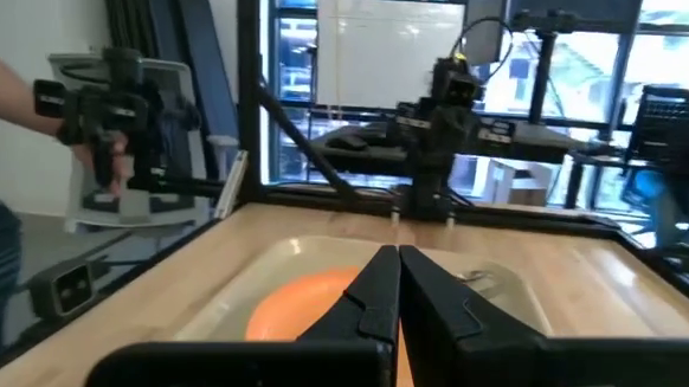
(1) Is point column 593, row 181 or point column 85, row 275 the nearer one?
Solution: Point column 85, row 275.
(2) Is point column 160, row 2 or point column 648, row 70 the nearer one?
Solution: Point column 160, row 2.
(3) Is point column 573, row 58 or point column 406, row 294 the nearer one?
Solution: Point column 406, row 294.
